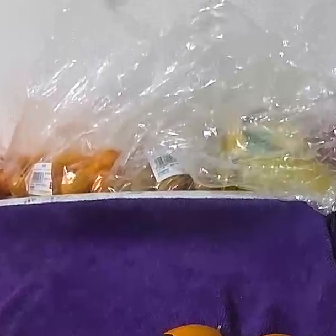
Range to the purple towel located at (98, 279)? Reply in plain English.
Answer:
Estimated at 23.1 cm.
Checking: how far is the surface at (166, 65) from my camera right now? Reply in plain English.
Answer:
About 35.0 cm.
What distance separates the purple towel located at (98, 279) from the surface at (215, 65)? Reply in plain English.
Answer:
About 22.5 cm.
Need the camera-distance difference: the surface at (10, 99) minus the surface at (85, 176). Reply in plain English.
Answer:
Around 8.8 cm, I think.
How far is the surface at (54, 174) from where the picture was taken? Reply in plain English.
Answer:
Its depth is about 35.6 cm.
